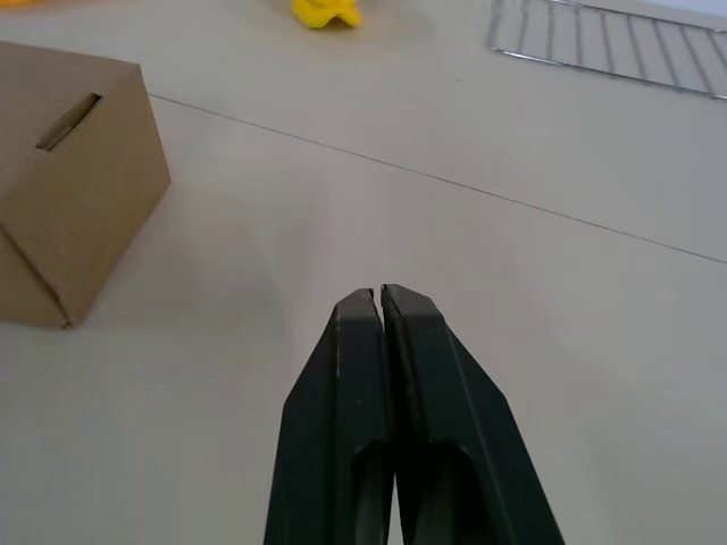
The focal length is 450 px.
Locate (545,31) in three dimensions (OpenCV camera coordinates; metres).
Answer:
(0.156, -0.198, 0.364)

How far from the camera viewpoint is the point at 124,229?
0.595ft

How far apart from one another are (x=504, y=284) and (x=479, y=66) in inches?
8.03

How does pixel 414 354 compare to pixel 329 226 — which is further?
pixel 329 226

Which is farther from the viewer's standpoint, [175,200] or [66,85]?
[175,200]

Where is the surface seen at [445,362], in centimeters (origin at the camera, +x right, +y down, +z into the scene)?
(1.3, 1.4, 6.7)

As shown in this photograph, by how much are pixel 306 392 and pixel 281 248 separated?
13.7 centimetres

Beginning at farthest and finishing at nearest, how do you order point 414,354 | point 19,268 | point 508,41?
point 508,41, point 19,268, point 414,354

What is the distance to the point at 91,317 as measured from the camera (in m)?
0.172

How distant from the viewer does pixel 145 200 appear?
195 millimetres

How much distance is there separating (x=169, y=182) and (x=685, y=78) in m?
0.353

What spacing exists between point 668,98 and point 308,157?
250mm

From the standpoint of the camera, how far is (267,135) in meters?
0.254

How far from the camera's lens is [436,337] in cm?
7.1

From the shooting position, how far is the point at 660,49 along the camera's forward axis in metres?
0.348

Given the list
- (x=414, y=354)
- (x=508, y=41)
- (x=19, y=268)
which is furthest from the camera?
(x=508, y=41)

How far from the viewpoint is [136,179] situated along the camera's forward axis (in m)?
0.185

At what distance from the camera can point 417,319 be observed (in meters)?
0.075

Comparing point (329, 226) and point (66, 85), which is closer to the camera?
point (66, 85)

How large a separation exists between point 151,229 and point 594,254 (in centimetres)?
20.1

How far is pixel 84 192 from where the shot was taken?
15.4cm

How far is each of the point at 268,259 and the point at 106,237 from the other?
0.205ft

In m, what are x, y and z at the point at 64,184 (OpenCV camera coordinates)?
(-0.093, -0.028, 0.143)
